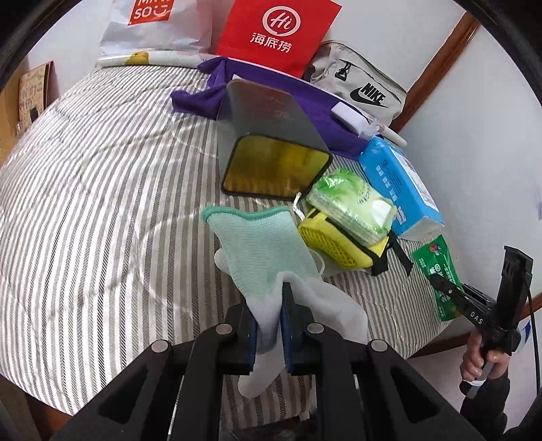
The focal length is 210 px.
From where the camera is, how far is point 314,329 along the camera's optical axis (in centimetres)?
7.5

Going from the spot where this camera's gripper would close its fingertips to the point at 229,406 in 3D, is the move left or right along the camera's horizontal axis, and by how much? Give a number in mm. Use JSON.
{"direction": "left", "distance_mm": 23}

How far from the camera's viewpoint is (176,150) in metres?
0.175

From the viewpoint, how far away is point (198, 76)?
11.21 inches

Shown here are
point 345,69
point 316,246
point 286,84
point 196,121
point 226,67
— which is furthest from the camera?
point 345,69

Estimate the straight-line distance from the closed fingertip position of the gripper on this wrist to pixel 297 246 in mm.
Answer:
33

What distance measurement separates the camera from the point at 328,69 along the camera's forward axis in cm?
40.2

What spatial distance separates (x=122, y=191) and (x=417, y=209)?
30.9 cm

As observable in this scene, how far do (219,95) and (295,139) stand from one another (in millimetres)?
131

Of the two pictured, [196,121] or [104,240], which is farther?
[196,121]

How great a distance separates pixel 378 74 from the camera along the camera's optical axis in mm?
403

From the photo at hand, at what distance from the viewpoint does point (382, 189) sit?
265 millimetres

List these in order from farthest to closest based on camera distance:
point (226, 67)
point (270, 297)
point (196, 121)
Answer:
1. point (226, 67)
2. point (196, 121)
3. point (270, 297)

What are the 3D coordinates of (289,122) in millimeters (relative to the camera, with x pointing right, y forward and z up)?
(17, 149, 90)

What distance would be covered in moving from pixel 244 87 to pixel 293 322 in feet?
0.661

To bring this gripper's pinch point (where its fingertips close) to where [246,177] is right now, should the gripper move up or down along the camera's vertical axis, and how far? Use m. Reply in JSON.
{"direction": "up", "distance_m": 0.080}

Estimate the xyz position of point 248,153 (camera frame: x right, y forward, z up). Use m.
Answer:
(-0.014, 0.137, 0.057)

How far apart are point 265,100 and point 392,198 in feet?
0.678

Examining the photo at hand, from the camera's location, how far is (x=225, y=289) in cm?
13.2

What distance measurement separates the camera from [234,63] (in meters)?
0.296

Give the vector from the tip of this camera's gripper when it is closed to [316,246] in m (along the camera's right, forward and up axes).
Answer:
(0.038, 0.030, 0.026)

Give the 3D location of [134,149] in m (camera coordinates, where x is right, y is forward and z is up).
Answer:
(-0.128, 0.157, 0.082)

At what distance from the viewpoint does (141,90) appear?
0.210 meters

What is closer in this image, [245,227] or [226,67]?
[245,227]

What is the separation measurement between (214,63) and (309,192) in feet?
1.076

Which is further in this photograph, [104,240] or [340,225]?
[340,225]

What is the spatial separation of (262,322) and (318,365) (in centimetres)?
3.6
